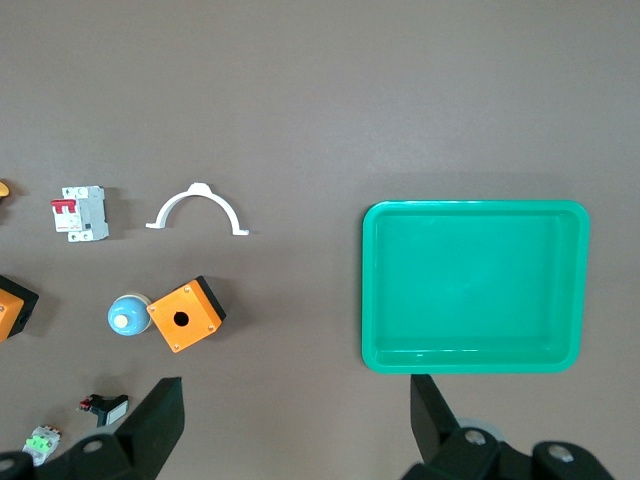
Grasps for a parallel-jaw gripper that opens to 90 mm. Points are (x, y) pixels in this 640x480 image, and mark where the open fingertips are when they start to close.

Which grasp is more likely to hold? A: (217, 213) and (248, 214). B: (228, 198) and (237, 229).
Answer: A

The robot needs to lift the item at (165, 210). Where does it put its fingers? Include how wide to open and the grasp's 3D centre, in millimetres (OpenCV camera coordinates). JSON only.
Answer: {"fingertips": [[201, 202], [202, 177]], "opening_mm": 38, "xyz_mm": [-180, -77, 577]}

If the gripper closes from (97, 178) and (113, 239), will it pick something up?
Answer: No

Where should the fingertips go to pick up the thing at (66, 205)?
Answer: [[53, 224], [108, 220]]

